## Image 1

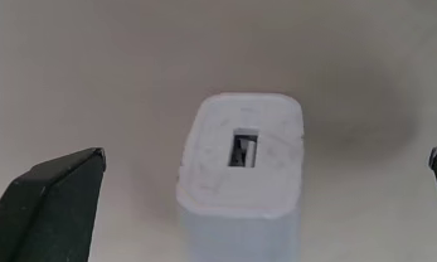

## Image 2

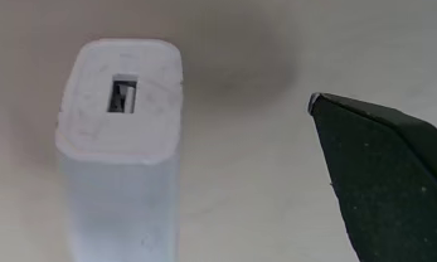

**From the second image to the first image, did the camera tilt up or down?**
up

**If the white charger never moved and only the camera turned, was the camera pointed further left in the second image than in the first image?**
no

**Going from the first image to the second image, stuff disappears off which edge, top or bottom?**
top

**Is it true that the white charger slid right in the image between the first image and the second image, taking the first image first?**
no

